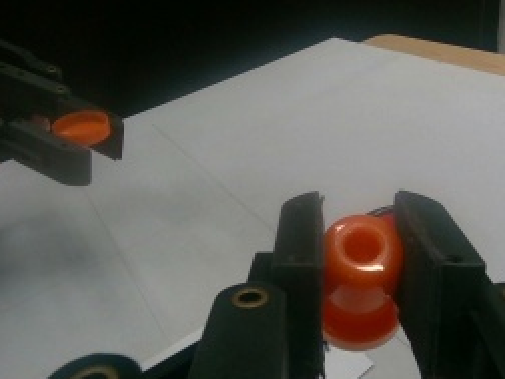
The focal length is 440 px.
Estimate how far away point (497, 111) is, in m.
0.383
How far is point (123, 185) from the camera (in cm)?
38.6
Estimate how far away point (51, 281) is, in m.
0.295
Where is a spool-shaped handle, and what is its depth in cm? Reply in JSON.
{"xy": [363, 249], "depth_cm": 9.4}
